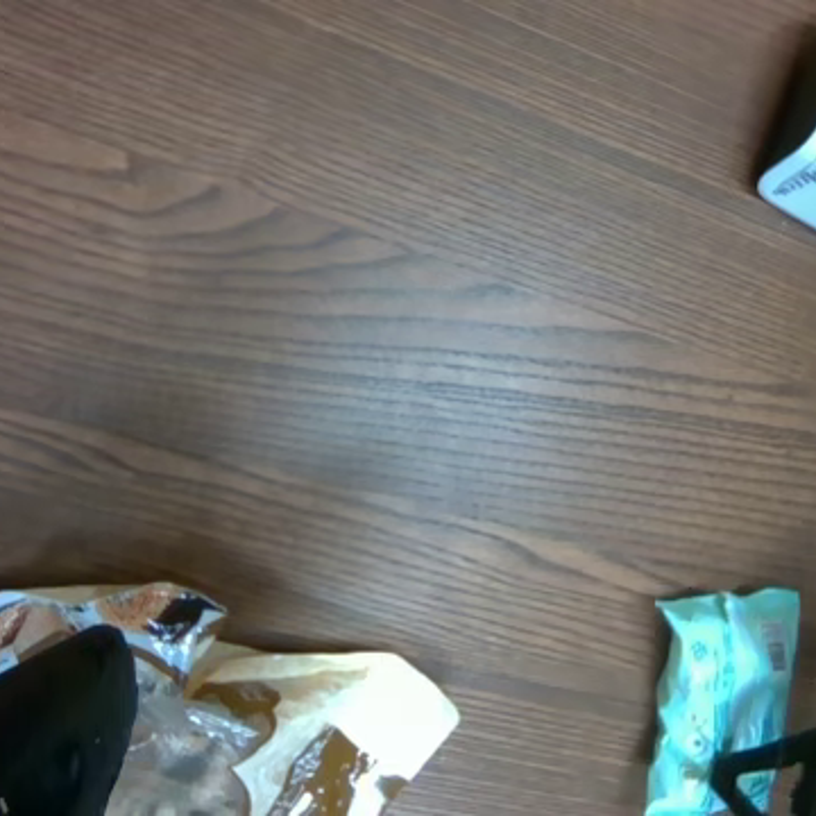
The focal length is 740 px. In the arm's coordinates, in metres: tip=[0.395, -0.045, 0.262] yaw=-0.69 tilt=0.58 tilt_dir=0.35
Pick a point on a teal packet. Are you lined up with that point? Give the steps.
Teal packet: pixel (724, 690)
Going straight down, the gripper lands at: (337, 497)
Gap right in the picture ≈ 0.203 m
Gap up in the picture ≈ -0.106 m
Picture right, in the arm's axes = (cos(yaw), sin(yaw)) = (cos(-0.69), sin(-0.69)) = (0.771, -0.637)
Picture up, in the arm's axes = (-sin(yaw), cos(yaw)) = (0.637, 0.771)
Move = gap right · picture right + gap up · picture up = 0.203 · (0.771, -0.637) + (-0.106) · (0.637, 0.771) = (0.089, -0.211) m
Target = tip + move = (0.395, -0.045) + (0.089, -0.211) = (0.484, -0.256) m
Distance to move = √(0.089² + (-0.211)²) = 0.229 m
Lined up (within 0.02 m)? 0.229 ≥ 0.02, so no
